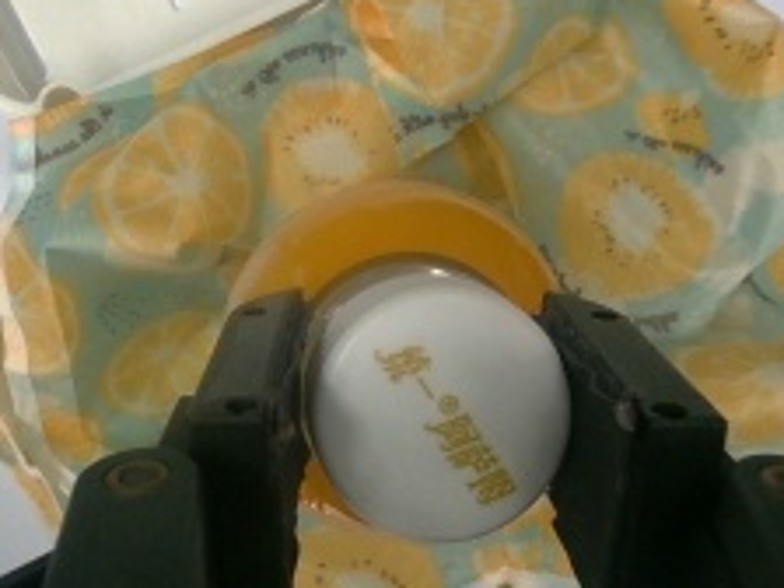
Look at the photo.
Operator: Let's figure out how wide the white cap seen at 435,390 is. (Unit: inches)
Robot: Roughly 1.2 in.
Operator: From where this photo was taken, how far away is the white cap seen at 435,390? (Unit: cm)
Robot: Approximately 9.0 cm.
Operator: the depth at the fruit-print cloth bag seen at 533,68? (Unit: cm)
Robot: Depth: 23.4 cm.
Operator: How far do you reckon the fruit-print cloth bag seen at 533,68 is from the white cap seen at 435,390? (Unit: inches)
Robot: I'd say 6.9 in.
